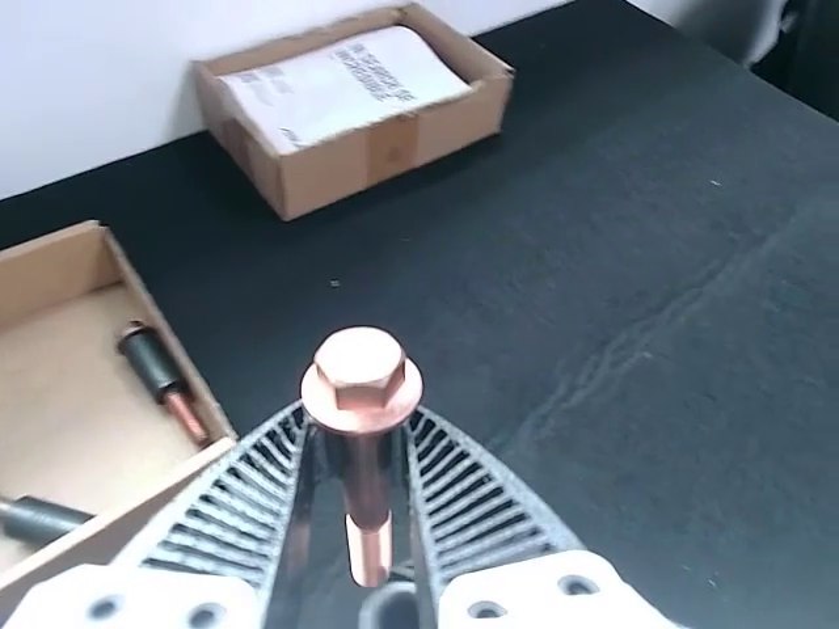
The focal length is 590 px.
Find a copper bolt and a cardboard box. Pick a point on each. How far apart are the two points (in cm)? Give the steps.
Copper bolt: at (362, 387), depth ≈ 10.7 cm
Cardboard box: at (298, 182), depth ≈ 37.8 cm
Offset in the image plane ≈ 11.8 cm
Depth offset = 37.8 − 10.7 = 27.1 cm
Straight-line distance = √(offset in the image plane² + depth offset²) = √(11.8² + 27.1²) = 29.6 cm
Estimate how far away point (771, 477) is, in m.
0.311
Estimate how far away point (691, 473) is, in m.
0.310
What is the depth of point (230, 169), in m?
0.438
